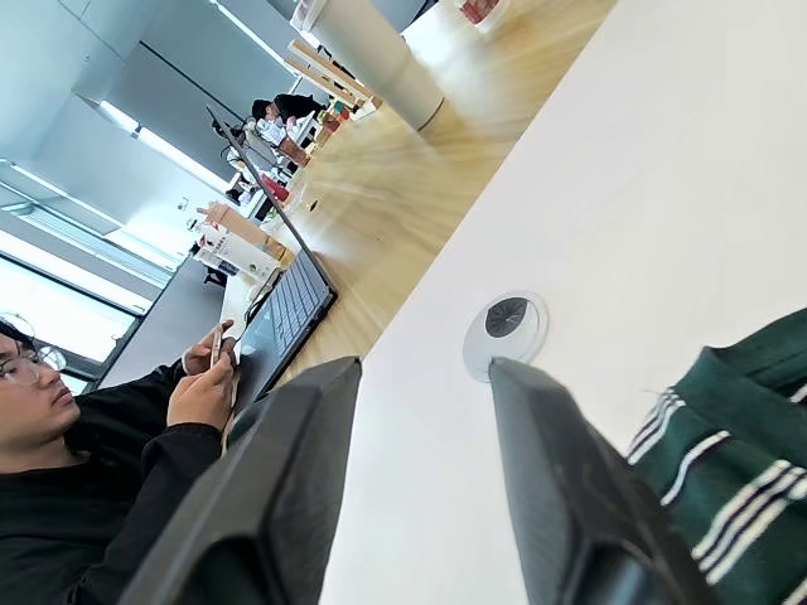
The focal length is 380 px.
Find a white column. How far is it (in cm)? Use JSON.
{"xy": [367, 49], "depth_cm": 47.2}
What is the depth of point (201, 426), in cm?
53.8
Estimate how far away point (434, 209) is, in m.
0.38
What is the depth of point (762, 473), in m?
0.11
